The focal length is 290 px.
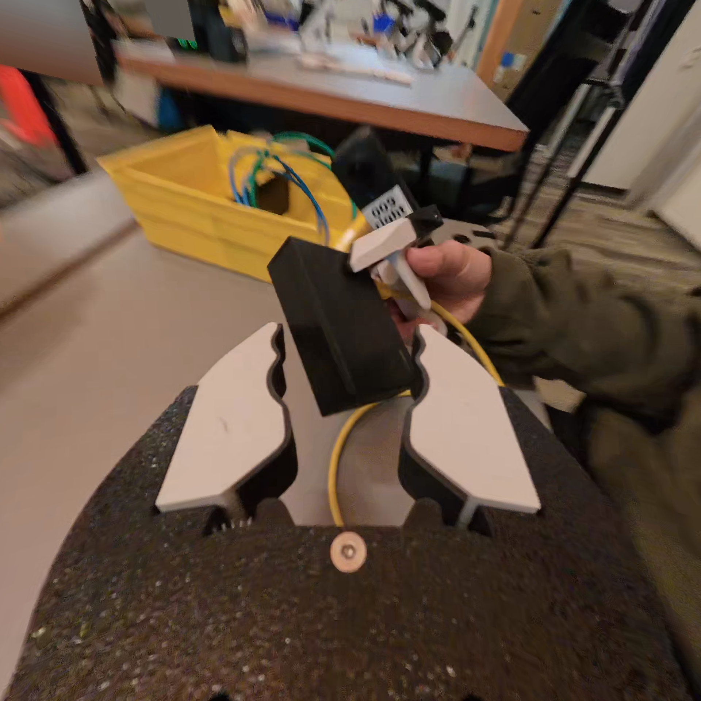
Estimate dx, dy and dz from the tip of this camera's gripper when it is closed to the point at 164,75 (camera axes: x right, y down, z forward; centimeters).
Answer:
(-33.7, -48.9, 39.1)

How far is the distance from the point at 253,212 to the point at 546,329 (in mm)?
318

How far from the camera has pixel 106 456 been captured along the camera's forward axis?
0.237 m

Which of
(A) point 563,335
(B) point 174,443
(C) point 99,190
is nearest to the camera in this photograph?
(B) point 174,443

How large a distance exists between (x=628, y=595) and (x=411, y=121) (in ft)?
2.117

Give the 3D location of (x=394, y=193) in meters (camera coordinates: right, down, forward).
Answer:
(0.038, -0.139, 0.259)

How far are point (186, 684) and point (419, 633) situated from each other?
0.030 metres

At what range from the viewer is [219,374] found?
94 mm

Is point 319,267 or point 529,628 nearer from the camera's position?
point 529,628

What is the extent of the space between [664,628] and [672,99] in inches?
170.75

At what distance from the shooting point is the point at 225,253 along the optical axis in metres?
0.389

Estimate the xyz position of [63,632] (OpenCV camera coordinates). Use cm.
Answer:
(-4.3, 4.2, 4.4)

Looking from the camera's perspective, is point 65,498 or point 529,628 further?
point 65,498

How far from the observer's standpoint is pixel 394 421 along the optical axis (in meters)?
0.286

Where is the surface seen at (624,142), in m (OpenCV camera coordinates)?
(2.693, -2.044, 2.891)

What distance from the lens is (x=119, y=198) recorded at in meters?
0.506

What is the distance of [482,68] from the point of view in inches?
110.30

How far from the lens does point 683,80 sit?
99.69 inches

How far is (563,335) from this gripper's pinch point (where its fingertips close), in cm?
24.8

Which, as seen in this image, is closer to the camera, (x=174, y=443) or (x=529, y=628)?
(x=529, y=628)

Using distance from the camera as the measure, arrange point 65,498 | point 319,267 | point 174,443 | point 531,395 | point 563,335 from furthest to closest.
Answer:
point 531,395, point 563,335, point 65,498, point 319,267, point 174,443

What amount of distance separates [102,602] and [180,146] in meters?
0.557

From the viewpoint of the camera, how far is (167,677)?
1.47 inches

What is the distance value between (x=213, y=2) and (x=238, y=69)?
0.418 feet

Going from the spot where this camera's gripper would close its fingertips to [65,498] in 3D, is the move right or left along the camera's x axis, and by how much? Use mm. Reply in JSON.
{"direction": "left", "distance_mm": 208}

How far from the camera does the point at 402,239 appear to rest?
0.563 ft

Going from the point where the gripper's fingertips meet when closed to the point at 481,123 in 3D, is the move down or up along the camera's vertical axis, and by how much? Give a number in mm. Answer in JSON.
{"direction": "up", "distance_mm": 376}
